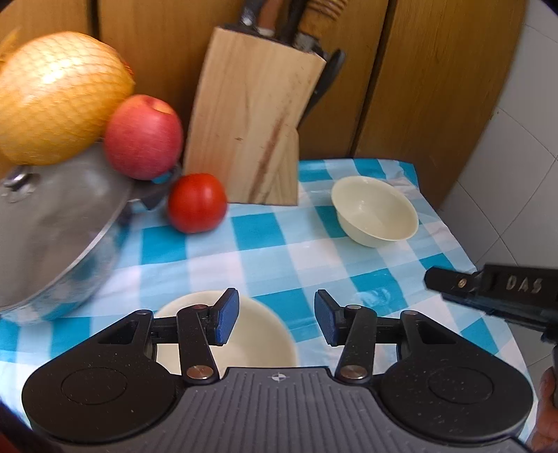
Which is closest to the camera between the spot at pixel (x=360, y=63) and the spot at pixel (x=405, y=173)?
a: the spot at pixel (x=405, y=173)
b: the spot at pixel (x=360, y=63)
b
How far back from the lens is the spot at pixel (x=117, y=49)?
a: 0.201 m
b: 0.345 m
a
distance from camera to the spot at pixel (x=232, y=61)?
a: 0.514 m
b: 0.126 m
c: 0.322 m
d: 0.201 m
d
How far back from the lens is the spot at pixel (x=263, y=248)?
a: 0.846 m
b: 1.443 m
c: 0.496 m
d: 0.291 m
d
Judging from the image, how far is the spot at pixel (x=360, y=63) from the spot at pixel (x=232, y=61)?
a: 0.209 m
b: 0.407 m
a
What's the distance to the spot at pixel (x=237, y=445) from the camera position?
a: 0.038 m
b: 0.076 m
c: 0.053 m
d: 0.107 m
a
